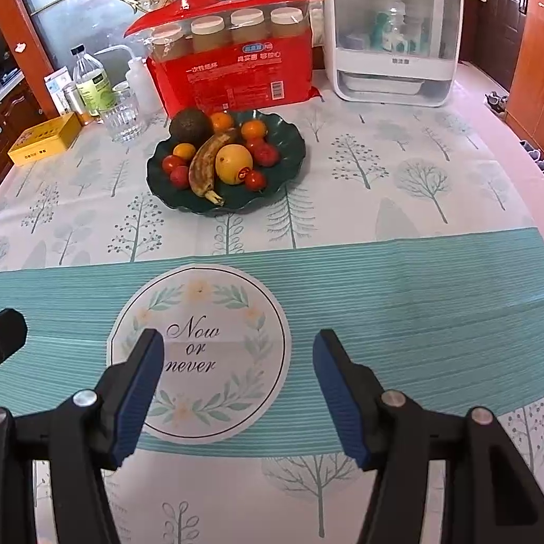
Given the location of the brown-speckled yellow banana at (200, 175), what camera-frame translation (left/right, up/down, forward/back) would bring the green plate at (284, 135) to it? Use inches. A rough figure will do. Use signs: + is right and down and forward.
[-5, 3, -2]

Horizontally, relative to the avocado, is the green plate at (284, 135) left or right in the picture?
right

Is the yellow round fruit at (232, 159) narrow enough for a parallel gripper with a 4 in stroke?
yes

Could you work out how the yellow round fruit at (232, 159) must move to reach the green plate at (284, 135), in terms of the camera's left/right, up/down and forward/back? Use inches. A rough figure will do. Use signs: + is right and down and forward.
[3, -2, 3]

